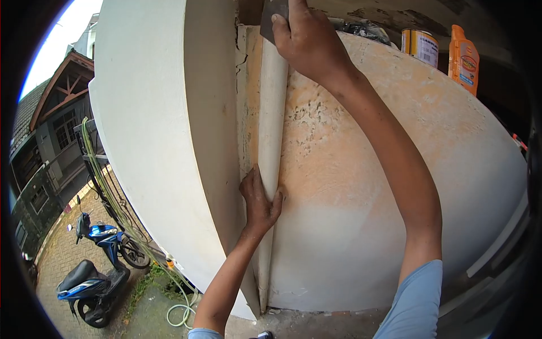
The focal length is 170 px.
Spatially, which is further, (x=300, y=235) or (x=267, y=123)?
(x=300, y=235)

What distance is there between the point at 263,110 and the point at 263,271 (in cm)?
56.0

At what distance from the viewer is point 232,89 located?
26.8 cm

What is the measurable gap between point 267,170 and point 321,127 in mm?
126

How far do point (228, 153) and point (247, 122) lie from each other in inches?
2.71

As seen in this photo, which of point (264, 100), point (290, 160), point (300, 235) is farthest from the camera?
point (300, 235)

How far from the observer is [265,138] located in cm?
28.1

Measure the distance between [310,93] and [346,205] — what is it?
10.76 inches

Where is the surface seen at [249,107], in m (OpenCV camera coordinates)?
(-0.049, -0.126, 0.297)

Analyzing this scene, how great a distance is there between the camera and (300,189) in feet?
1.266

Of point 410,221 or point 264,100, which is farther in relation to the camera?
point 264,100

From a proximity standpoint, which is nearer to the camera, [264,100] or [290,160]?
[264,100]

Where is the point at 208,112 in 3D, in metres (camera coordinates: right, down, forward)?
(-0.093, -0.089, 0.216)

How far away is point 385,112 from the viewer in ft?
0.486

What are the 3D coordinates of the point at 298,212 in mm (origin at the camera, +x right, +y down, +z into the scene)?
(58, 90, 428)

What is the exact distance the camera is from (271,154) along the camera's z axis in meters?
0.297

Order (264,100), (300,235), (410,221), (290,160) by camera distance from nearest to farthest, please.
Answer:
(410,221)
(264,100)
(290,160)
(300,235)

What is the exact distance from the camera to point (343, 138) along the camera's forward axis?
29.8cm

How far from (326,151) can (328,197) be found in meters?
0.120

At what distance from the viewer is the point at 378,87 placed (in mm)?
229

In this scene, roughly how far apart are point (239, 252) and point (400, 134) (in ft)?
1.154

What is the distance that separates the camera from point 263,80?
0.230 metres

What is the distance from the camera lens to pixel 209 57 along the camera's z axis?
0.181 metres
